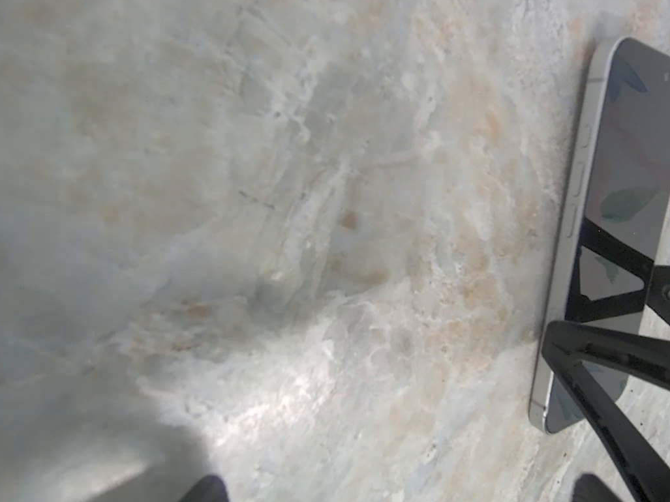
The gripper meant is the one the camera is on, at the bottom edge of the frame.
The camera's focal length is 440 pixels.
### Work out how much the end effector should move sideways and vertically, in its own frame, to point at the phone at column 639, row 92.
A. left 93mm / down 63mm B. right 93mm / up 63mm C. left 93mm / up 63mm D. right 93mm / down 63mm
B

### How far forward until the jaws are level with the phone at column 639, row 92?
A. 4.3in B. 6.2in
A

